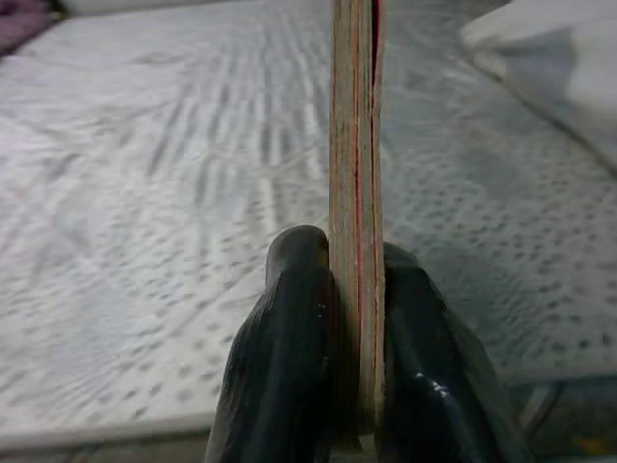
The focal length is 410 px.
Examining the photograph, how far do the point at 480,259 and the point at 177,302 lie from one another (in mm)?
254

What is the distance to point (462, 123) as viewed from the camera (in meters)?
0.539

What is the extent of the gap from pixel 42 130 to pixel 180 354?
0.527 metres

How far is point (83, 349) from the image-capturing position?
1.009 ft

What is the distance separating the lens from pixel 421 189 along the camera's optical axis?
1.391 ft

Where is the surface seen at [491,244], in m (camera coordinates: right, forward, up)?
(0.160, 0.355, -0.011)

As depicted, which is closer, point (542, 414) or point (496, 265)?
point (542, 414)

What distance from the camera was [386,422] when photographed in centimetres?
6.2

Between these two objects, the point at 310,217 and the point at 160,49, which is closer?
the point at 310,217

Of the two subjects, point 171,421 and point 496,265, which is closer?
point 171,421

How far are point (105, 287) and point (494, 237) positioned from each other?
345mm

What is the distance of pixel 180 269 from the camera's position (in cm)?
36.4

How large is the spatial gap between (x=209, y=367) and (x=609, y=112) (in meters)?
0.439

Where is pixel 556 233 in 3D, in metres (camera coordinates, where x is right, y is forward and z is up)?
(0.222, 0.361, -0.001)

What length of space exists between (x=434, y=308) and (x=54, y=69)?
41.49 inches

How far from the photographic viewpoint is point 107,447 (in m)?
0.255

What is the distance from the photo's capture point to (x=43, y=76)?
2.792ft

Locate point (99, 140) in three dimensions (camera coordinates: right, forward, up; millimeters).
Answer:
(-299, 584, 130)

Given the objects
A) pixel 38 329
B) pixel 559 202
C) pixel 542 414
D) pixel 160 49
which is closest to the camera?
pixel 542 414

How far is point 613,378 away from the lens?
26.0 cm

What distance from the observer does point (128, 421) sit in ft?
0.864

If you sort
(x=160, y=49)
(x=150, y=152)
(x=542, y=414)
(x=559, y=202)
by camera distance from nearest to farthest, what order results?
1. (x=542, y=414)
2. (x=559, y=202)
3. (x=150, y=152)
4. (x=160, y=49)

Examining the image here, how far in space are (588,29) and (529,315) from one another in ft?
1.147
